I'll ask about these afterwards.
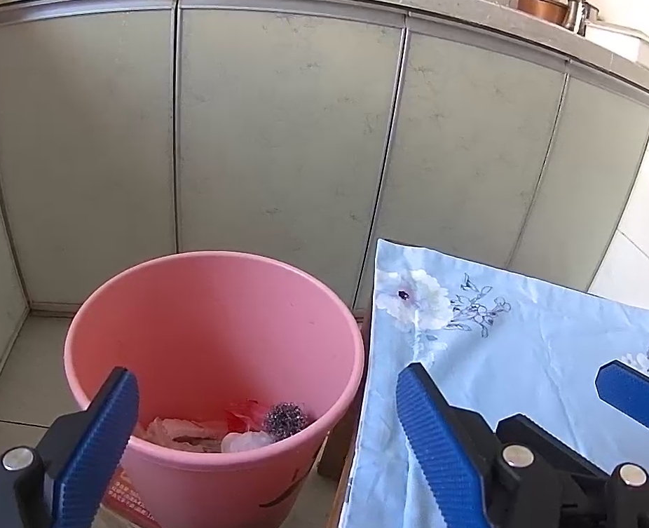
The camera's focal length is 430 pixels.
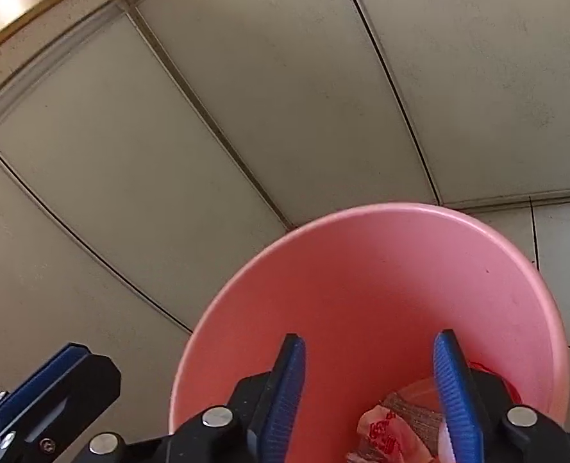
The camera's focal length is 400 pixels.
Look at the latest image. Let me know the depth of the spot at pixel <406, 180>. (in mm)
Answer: Maybe 748 mm.
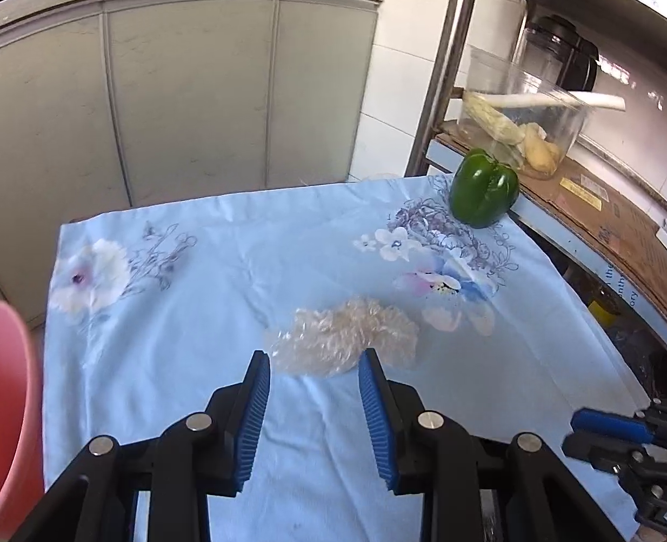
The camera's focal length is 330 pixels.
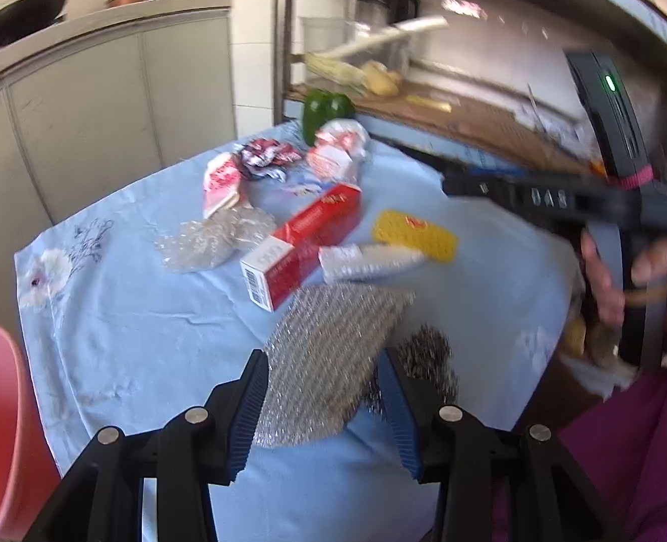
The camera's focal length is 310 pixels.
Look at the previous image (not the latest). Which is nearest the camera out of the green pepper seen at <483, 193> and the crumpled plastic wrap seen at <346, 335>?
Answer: The crumpled plastic wrap, I think.
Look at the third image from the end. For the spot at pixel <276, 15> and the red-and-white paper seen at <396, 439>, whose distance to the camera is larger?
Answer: The spot at pixel <276, 15> lies farther out.
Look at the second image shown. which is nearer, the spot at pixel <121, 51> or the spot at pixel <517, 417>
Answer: The spot at pixel <517, 417>, I think.
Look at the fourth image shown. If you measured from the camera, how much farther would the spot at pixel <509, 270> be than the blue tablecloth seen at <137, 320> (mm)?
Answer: Roughly 70 mm.
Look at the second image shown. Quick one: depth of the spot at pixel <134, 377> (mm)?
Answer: Roughly 582 mm from the viewpoint.
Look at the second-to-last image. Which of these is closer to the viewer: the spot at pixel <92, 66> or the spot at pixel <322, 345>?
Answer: The spot at pixel <322, 345> is the nearer one.
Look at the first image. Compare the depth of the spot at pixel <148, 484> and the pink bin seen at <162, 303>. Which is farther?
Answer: I'd go with the pink bin seen at <162, 303>.
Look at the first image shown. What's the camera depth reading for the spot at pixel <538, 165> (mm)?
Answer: It's about 883 mm away.
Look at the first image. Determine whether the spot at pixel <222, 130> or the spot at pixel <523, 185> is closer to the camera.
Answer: The spot at pixel <222, 130> is closer to the camera.
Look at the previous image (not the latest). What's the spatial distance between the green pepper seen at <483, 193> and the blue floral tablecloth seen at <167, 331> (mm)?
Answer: The distance is about 332 mm.
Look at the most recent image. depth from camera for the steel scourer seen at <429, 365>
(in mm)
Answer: 159 mm.
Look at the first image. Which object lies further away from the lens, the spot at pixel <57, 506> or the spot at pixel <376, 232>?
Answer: The farther one is the spot at pixel <376, 232>.
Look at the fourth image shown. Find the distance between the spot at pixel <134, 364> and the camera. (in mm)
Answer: Estimated at 182 mm.
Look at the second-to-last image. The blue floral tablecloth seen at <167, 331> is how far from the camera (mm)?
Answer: Close to 214 mm.
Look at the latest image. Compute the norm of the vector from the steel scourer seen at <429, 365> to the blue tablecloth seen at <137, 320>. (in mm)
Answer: I get 214 mm.
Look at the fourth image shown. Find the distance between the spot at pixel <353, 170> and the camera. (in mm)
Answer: Maybe 346 mm.
